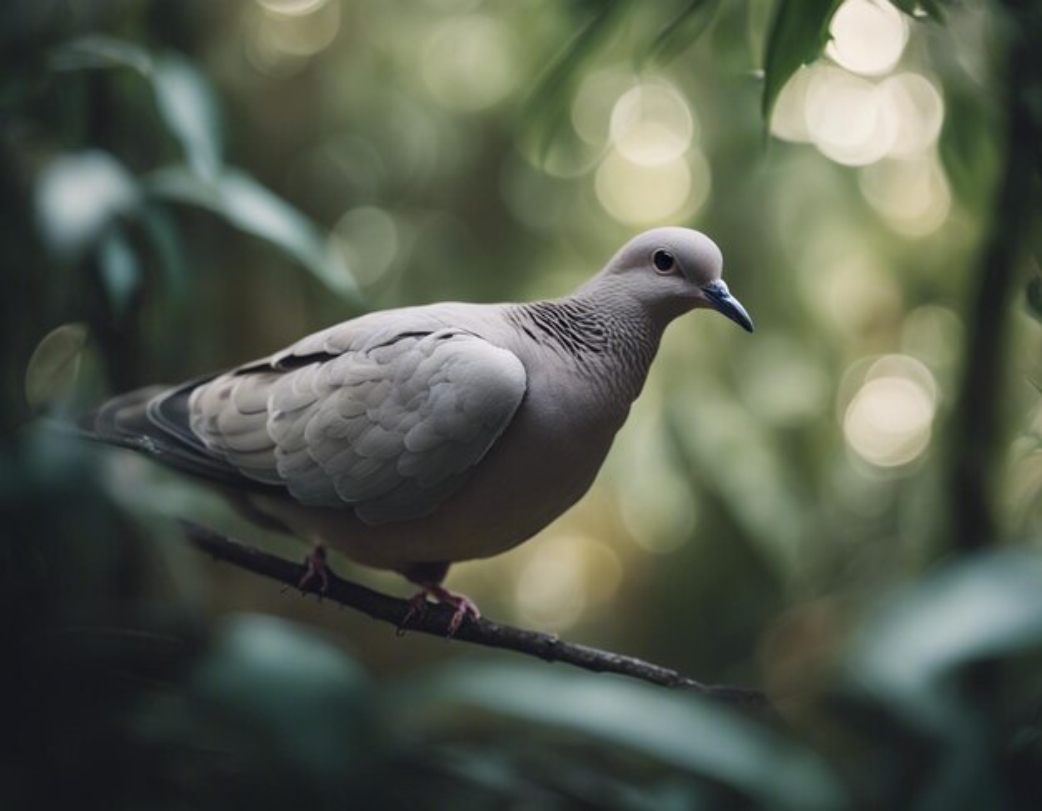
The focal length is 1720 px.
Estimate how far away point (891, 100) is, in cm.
93.9
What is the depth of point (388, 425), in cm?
74.6
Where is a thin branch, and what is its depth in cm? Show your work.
Location: (471, 626)
Endpoints: (192, 542), (766, 711)
Apparent size = sqrt((766 - 192)**2 + (711 - 542)**2) = 598 px
Real size ~ 24.4 cm
Distance = focal length * real size / apparent size = 1720 * 24.4 / 598 = 70.2 cm
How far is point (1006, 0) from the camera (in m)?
0.652
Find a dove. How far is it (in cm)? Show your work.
Location: (433, 417)
Endpoints: (104, 437), (748, 322)
Apparent size = sqrt((748 - 104)**2 + (437 - 322)**2) = 654 px
Real size ~ 27.7 cm
Distance = focal length * real size / apparent size = 1720 * 27.7 / 654 = 72.9 cm
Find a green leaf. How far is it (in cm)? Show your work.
Location: (257, 218)
Endpoints: (162, 169), (357, 287)
Apparent size = sqrt((357 - 162)**2 + (287 - 169)**2) = 228 px
Real size ~ 10.9 cm
Distance = focal length * real size / apparent size = 1720 * 10.9 / 228 = 82.2 cm
